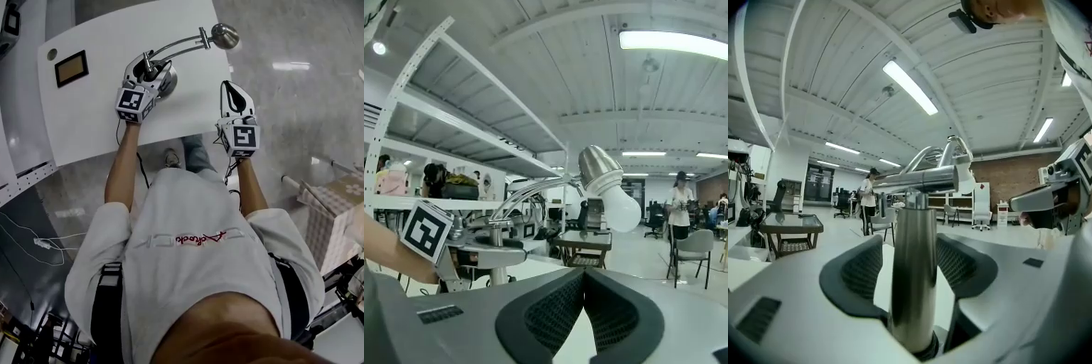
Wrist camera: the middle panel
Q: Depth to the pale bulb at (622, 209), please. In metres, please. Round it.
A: roughly 0.15 metres
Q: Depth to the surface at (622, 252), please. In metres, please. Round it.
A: roughly 2.40 metres
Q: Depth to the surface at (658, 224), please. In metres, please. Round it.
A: roughly 3.34 metres
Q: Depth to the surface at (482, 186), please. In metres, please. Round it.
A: roughly 4.28 metres
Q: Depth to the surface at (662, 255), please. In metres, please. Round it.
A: roughly 1.93 metres
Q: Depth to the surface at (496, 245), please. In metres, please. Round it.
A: roughly 0.23 metres
